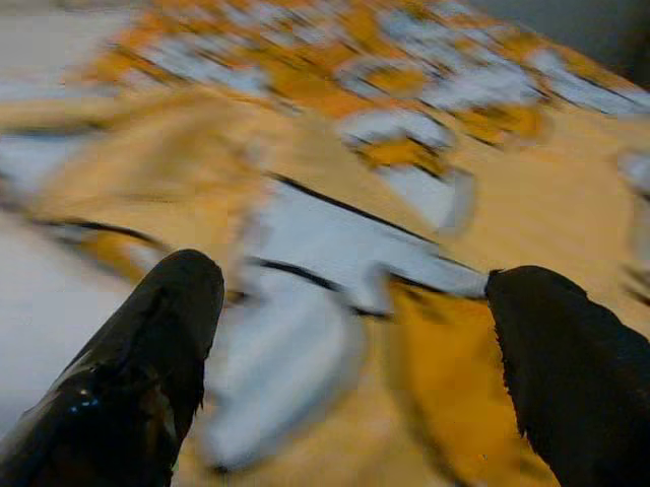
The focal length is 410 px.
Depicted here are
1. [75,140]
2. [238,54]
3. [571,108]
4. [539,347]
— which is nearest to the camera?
[539,347]

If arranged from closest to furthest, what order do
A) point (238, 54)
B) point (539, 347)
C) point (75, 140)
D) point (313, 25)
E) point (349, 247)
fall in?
point (539, 347) → point (349, 247) → point (75, 140) → point (238, 54) → point (313, 25)

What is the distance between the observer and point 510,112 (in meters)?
0.57

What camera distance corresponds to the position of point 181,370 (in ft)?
0.24

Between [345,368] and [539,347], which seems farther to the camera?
[345,368]

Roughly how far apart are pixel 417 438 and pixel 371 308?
0.07m

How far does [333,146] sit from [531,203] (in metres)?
0.21

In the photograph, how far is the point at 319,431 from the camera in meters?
0.21

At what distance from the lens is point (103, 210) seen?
31.7 cm

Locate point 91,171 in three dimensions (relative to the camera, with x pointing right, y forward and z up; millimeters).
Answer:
(-189, 339, 56)

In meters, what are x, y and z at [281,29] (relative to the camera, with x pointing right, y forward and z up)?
(-0.084, 0.870, 0.447)

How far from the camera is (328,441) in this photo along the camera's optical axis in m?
0.21

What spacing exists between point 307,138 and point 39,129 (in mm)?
227

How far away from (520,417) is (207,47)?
33.16 inches

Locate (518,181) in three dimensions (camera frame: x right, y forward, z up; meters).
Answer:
(0.207, 0.430, 0.062)

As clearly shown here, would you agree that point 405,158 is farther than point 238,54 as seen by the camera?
No

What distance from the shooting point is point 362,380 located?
0.23 meters

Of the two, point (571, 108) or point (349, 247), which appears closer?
point (349, 247)

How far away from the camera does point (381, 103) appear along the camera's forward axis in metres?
0.58

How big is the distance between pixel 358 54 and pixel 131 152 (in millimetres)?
523

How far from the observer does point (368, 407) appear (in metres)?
0.22

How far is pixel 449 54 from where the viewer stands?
77.2 cm
